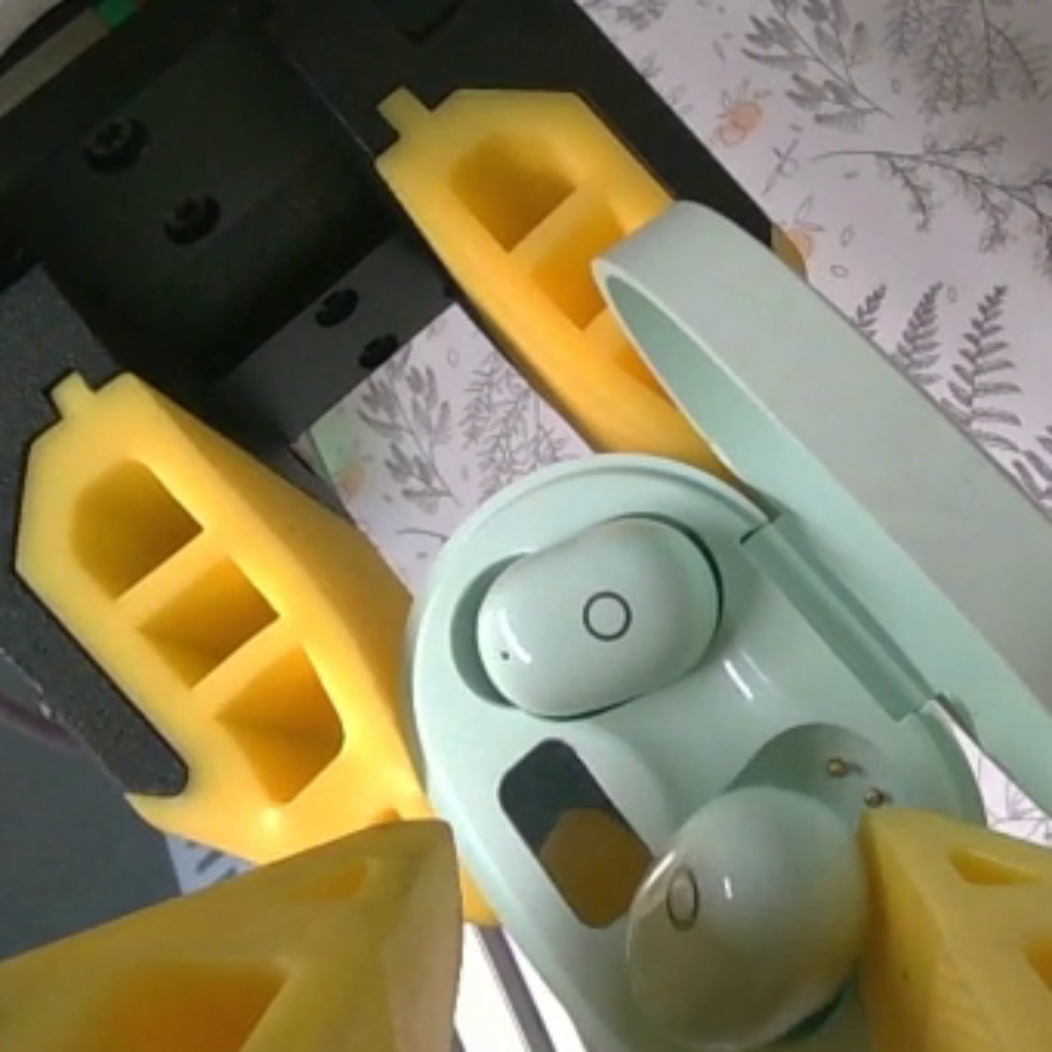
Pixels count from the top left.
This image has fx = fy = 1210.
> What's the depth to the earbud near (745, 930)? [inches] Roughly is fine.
3 in
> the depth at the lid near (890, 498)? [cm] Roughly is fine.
7 cm
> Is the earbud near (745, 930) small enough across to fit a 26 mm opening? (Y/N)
Y
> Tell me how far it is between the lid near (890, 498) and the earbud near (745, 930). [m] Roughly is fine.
0.03 m
